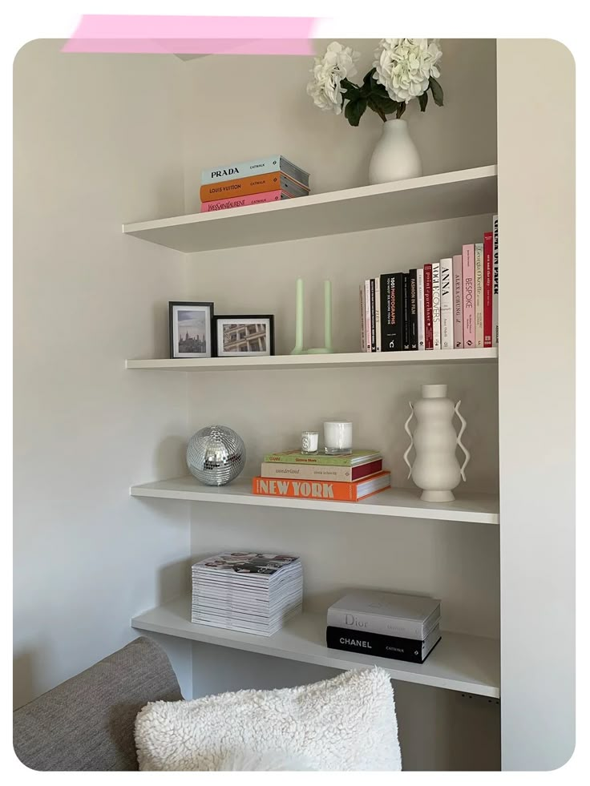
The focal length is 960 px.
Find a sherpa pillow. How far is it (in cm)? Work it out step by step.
Pixel: (277, 727)
Edge pixels: (135, 737), (395, 718)
Span in the image = sqrt((395 - 135)^2 + (737 - 718)^2) = 261 px
Real span ≈ 52.4 cm
Distance = focal length * real span / span in the image = 960 * 52.4 / 261 = 192.7 cm
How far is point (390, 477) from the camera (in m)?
2.71
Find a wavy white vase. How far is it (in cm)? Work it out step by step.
Pixel: (435, 445)
Edge pixels: (433, 384), (438, 501)
Span in the image = sqrt((438 - 433)^2 + (501 - 384)^2) = 117 px
Real span ≈ 30.1 cm
Distance = focal length * real span / span in the image = 960 * 30.1 / 117 = 247.0 cm
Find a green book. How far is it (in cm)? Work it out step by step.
Pixel: (323, 457)
Edge pixels: (262, 459), (380, 457)
Span in the image = sqrt((380 - 262)^2 + (459 - 457)^2) = 118 px
Real span ≈ 31.5 cm
Distance = focal length * real span / span in the image = 960 * 31.5 / 118 = 256.3 cm
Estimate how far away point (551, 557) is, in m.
2.19
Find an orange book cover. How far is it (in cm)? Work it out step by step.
Pixel: (322, 488)
Edge pixels: (252, 489), (388, 486)
Span in the image = sqrt((388 - 252)^2 + (489 - 486)^2) = 136 px
Real span ≈ 36.1 cm
Distance = focal length * real span / span in the image = 960 * 36.1 / 136 = 254.8 cm
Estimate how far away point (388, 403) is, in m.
2.72
